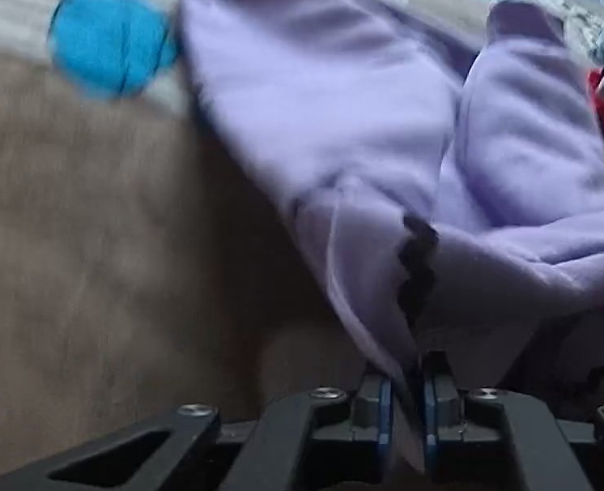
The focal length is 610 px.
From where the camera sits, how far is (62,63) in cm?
29.6

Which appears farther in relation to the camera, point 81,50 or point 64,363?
point 81,50

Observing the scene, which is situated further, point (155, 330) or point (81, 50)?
point (81, 50)

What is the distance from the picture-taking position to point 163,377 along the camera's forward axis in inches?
8.21

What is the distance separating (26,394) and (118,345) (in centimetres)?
4.0

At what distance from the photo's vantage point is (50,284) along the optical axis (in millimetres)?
214

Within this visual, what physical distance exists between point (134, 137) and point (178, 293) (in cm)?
8.9

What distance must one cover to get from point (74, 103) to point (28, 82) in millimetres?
29

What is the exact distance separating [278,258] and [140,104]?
0.365 feet

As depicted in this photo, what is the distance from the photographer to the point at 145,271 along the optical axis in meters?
0.235

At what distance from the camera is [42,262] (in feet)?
0.715

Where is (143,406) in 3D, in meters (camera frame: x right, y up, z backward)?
(-0.055, -0.054, -0.199)

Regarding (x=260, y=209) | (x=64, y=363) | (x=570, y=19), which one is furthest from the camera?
(x=570, y=19)

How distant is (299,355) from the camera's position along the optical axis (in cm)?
23.6

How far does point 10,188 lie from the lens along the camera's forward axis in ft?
0.765

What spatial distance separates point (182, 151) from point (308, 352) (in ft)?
0.383

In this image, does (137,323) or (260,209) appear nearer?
(137,323)

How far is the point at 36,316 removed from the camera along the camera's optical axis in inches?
8.00

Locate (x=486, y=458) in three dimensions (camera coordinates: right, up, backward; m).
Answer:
(0.029, -0.035, -0.091)

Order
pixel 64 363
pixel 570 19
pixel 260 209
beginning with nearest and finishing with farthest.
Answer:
pixel 64 363 → pixel 260 209 → pixel 570 19

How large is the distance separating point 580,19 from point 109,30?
82.6cm

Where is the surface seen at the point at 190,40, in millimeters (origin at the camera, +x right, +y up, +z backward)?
(-67, 117, -335)

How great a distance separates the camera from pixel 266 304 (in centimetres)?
24.7
